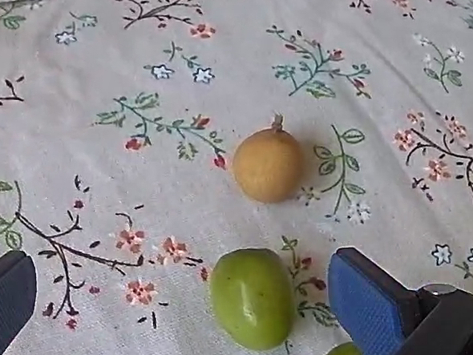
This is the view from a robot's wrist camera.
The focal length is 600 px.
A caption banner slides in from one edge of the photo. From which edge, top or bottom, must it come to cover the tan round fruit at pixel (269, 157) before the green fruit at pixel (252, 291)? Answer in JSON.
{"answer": "top"}
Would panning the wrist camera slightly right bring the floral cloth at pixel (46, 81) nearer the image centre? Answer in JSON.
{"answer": "no"}
